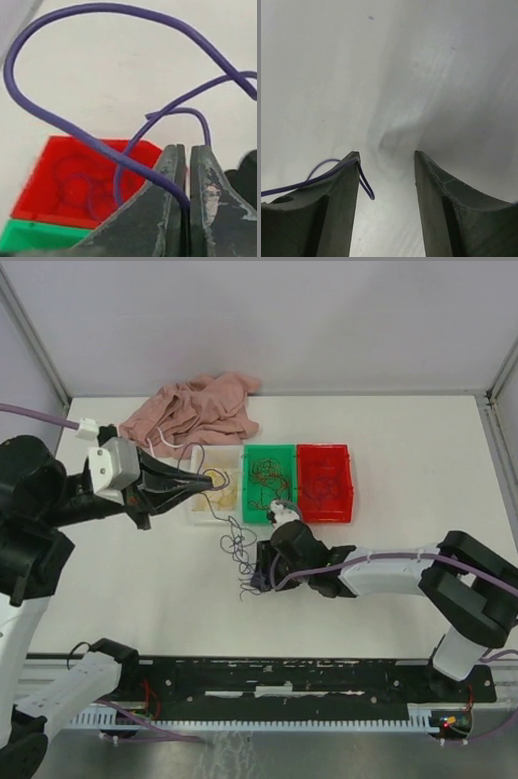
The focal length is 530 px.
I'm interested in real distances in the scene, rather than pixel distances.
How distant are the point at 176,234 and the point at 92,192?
63.9cm

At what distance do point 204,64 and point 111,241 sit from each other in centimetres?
73.9

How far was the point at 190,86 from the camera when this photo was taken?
786 millimetres

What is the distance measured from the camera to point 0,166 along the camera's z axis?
81.4 centimetres

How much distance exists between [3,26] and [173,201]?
3.163 ft

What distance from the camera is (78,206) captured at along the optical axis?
718 mm

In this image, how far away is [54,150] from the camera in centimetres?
69.8

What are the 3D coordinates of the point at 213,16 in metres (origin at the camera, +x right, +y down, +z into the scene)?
(0.144, -0.188, 0.862)

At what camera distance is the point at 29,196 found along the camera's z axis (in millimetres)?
666

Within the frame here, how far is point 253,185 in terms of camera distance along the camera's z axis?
36.6 centimetres

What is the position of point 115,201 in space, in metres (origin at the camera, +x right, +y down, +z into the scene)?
(-0.015, 0.094, 0.701)

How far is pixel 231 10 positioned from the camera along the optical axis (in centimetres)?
85.9

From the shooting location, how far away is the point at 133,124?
77.6 cm

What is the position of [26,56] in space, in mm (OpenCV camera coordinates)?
(-178, -129, 957)

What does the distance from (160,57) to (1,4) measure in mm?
347

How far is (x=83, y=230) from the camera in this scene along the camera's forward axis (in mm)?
600
